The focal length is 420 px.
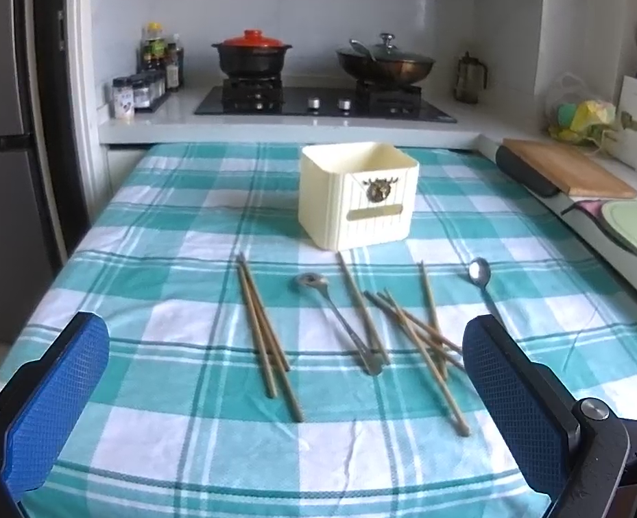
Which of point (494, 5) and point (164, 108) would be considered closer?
point (164, 108)

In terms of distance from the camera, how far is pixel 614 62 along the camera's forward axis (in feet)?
3.034

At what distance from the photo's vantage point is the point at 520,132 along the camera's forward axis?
111.0 cm

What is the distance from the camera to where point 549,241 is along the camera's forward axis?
696mm

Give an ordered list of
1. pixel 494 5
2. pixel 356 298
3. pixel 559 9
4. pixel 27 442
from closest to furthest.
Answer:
pixel 27 442
pixel 356 298
pixel 559 9
pixel 494 5

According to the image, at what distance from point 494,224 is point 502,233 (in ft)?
0.100

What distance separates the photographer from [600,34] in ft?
3.107

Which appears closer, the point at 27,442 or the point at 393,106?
the point at 27,442

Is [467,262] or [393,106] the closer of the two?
[467,262]

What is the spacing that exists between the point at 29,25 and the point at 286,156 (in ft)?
2.399

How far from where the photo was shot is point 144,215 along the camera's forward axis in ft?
2.257

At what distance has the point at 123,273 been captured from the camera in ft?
1.791

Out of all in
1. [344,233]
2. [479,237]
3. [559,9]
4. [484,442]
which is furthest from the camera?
[559,9]

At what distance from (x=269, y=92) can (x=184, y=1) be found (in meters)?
0.546

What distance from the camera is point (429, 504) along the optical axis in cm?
31.2

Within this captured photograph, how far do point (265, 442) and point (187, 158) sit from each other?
746 millimetres

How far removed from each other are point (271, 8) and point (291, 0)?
81 millimetres

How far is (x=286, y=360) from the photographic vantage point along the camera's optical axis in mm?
444

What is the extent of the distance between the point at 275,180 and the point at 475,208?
16.12 inches

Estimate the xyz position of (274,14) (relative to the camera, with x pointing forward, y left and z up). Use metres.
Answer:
(1.357, 0.150, 0.886)

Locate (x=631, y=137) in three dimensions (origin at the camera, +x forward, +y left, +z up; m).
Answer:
(0.919, -0.893, 0.297)

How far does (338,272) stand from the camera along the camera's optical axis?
592 millimetres

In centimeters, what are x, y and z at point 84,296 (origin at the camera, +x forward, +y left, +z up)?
(49.2, 30.1, -5.7)
